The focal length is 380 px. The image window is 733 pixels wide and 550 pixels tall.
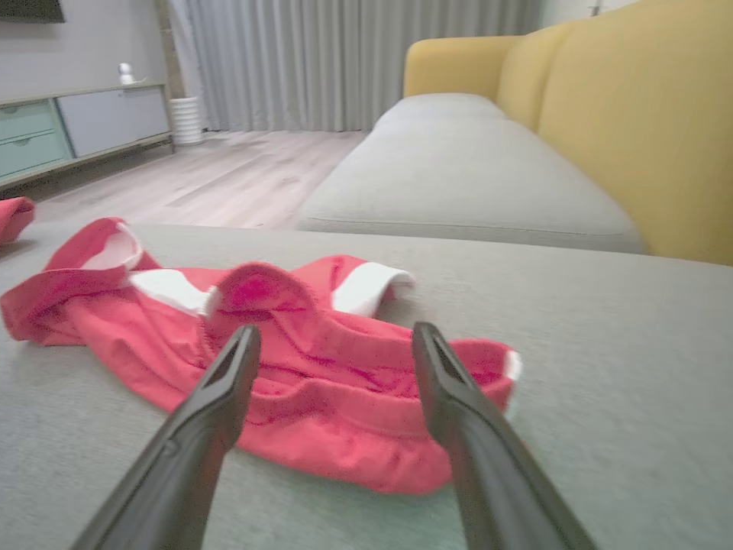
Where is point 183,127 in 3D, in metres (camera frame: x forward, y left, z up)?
(3.119, 1.540, 1.240)

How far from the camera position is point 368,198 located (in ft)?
2.128

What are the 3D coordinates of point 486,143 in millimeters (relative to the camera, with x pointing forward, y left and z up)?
(981, -293, 322)

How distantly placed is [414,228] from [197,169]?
2.287m

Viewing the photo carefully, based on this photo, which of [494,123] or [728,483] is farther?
[494,123]

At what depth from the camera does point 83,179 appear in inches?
89.59

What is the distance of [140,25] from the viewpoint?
113.78 inches

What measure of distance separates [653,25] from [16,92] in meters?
2.902

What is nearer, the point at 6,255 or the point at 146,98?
the point at 6,255

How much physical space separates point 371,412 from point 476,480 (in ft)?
0.332

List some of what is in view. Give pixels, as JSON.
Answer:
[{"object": "garment", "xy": [269, 360]}]

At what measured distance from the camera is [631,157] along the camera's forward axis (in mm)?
725

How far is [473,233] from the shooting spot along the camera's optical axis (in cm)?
58.7

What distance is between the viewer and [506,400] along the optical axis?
17.2 cm

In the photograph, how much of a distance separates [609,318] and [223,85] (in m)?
4.274

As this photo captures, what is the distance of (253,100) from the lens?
3777 mm

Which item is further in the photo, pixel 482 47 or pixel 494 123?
pixel 482 47

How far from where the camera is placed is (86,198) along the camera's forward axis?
1.916 metres
